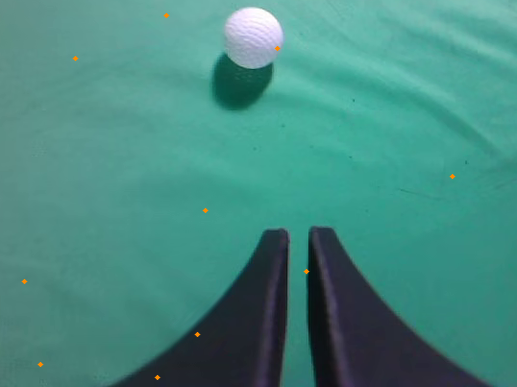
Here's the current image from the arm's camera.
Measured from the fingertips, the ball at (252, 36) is 0.210 m away.
